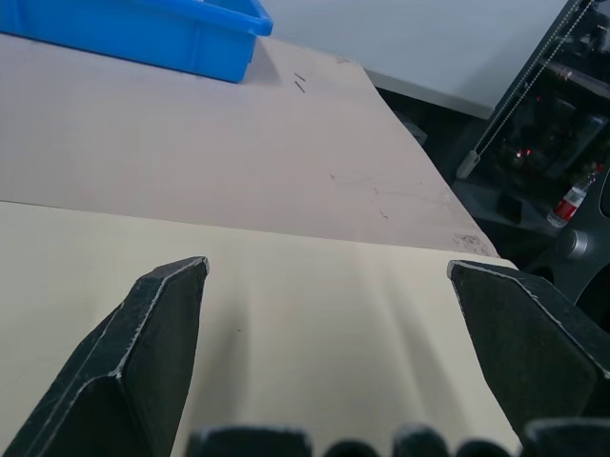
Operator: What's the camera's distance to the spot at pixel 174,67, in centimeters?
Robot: 32.1 cm
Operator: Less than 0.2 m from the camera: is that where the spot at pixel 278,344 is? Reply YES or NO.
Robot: YES
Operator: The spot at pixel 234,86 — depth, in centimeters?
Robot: 34.4 cm
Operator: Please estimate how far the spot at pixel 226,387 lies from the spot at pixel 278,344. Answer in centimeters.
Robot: 2.5 cm
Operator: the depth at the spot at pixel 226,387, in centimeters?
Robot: 12.0 cm
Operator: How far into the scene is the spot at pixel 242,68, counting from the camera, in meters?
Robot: 0.341 m
